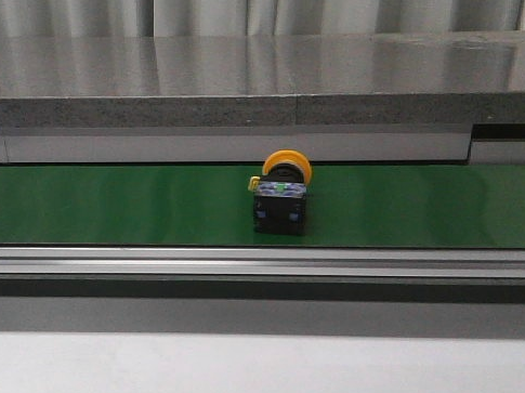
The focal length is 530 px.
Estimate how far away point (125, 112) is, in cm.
65.6
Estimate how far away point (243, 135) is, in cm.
68.5
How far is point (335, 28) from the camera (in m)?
1.246
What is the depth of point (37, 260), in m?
0.369
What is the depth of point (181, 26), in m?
1.244
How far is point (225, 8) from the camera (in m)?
1.200
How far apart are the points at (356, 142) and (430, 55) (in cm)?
71.1
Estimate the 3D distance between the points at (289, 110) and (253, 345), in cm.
36.1
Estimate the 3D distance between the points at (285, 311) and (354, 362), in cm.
6.9
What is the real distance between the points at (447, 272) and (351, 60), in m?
0.999
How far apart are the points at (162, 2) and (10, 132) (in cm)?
65.3
